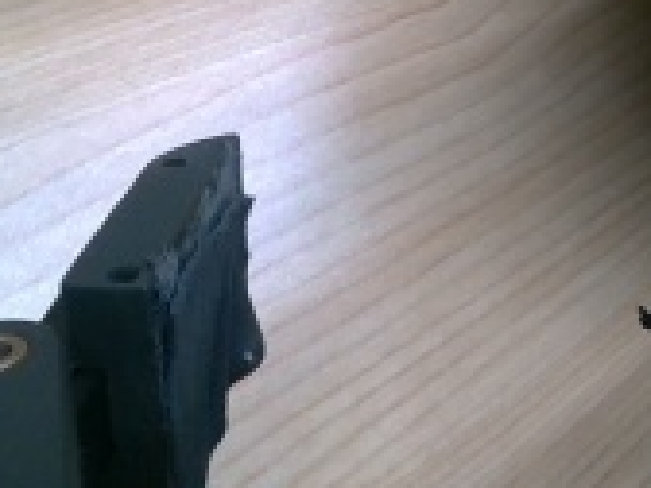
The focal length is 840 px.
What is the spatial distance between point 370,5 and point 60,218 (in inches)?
3.45

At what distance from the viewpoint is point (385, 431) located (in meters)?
0.166

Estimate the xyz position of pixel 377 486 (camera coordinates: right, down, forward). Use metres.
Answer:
(0.010, 0.046, 0.162)

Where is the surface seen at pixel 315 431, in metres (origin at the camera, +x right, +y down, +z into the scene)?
(-0.002, 0.035, 0.161)

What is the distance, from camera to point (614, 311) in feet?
0.630

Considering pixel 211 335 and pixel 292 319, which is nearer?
pixel 211 335

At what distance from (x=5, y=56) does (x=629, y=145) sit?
0.147 meters

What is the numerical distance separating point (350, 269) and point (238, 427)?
3.9 cm

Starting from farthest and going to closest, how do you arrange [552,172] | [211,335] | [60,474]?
[552,172]
[211,335]
[60,474]

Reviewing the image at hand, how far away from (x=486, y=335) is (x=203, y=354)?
104 millimetres

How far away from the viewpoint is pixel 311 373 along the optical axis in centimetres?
16.5

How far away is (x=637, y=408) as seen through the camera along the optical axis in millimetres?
186

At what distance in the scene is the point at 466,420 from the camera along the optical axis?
0.172 metres

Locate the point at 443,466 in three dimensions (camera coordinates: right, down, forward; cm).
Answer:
(2.4, 4.4, 16.7)

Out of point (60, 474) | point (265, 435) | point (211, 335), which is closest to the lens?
point (60, 474)

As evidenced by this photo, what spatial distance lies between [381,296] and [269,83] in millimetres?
52

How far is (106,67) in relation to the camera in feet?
0.559

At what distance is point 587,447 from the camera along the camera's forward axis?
0.587 feet

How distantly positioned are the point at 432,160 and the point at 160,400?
123 millimetres

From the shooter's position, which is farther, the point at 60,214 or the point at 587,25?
the point at 587,25

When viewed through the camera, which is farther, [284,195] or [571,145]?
[571,145]

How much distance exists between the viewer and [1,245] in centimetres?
15.4

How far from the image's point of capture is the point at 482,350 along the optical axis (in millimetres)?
178
